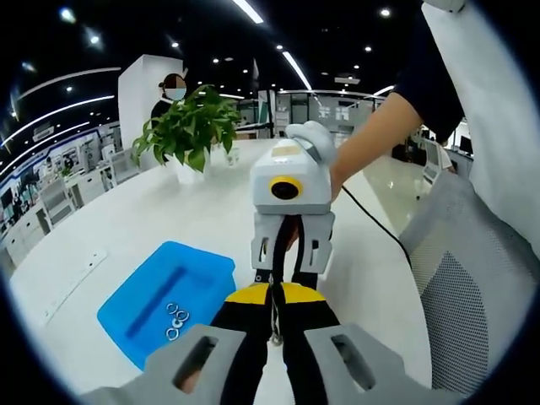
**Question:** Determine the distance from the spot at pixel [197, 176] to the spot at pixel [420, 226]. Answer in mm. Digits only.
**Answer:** 661

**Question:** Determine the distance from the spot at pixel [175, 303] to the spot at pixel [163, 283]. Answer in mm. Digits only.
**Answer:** 39

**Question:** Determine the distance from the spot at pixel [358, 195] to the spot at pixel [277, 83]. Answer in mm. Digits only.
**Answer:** 5707

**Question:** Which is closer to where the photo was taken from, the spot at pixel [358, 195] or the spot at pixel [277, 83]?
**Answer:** spot at pixel [358, 195]

